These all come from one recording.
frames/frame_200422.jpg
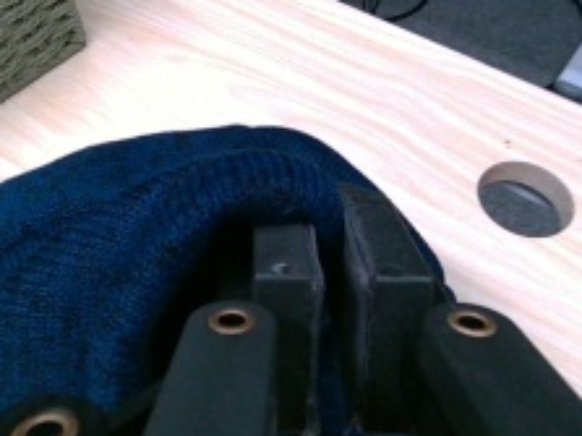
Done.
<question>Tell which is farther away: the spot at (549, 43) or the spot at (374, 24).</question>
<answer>the spot at (549, 43)</answer>
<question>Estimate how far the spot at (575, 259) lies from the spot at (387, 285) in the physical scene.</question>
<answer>24.8 cm</answer>
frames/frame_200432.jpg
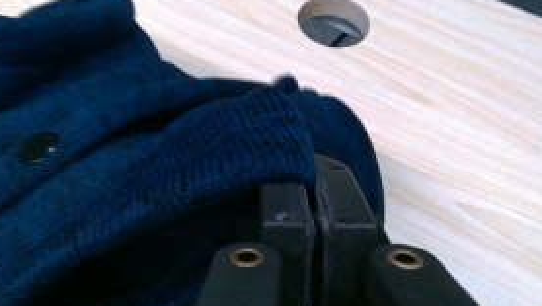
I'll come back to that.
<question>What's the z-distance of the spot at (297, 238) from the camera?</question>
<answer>7.6 cm</answer>
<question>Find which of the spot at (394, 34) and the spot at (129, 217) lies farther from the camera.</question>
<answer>the spot at (394, 34)</answer>
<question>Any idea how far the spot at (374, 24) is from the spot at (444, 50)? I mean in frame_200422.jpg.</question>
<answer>5.2 cm</answer>
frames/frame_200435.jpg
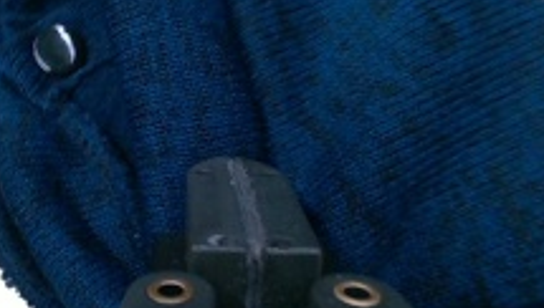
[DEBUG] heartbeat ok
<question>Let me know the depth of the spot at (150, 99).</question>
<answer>14.2 cm</answer>
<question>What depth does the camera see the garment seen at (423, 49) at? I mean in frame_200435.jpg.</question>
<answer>15.3 cm</answer>
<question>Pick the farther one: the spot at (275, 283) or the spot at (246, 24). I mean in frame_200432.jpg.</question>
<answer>the spot at (246, 24)</answer>
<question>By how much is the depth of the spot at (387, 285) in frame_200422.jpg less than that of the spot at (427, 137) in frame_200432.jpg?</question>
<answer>17.4 cm</answer>
